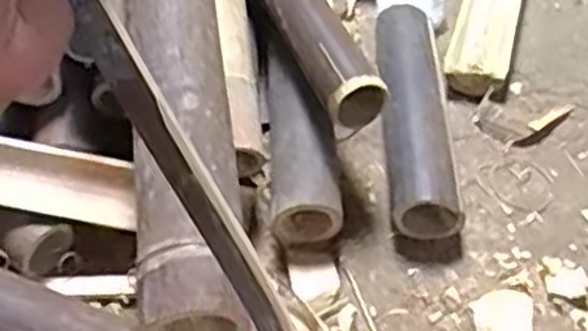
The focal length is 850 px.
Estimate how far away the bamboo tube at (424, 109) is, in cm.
87.6
